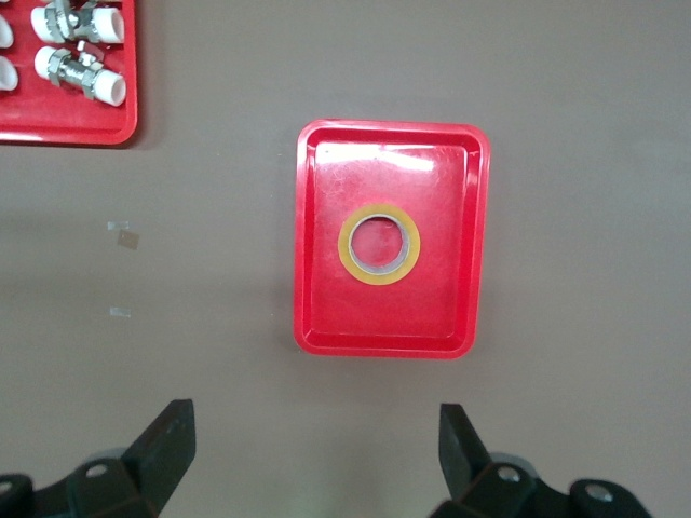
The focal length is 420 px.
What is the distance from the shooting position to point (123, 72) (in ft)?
1.857

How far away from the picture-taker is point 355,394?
2.123ft

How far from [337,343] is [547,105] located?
454 mm

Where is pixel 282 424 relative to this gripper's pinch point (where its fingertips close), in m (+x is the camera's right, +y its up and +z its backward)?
(-0.093, -0.198, -0.491)

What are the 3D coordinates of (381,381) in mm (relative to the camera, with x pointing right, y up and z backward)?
(52, -186, -644)

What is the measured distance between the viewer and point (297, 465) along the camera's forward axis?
0.664m

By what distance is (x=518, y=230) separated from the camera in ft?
2.003

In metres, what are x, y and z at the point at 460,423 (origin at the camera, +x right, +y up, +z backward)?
(0.035, -0.051, -0.131)

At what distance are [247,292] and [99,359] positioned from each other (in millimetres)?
256

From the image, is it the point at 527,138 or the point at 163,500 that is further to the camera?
the point at 527,138

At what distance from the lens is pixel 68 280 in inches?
24.44

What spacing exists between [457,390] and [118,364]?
52.5 cm

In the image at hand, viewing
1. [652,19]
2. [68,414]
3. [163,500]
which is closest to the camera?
[163,500]

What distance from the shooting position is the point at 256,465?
66.4 centimetres

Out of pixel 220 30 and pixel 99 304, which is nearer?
pixel 220 30

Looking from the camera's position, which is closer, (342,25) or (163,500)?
(163,500)

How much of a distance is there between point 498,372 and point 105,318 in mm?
606

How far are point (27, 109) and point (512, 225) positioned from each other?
2.326ft

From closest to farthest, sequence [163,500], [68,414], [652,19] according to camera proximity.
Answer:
[163,500], [652,19], [68,414]

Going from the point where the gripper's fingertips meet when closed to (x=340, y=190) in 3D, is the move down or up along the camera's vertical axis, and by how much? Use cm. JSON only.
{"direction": "up", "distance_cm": 16.1}

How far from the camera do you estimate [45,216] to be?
607 millimetres

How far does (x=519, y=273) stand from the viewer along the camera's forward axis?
62.0 centimetres

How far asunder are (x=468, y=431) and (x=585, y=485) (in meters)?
0.034

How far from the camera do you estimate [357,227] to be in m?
0.609

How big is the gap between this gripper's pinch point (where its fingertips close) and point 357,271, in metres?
0.440

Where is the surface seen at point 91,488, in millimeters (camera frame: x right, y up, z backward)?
(-62, -55, -100)

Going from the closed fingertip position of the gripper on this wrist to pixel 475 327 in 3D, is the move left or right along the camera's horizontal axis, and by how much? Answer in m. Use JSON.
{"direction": "right", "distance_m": 0.195}
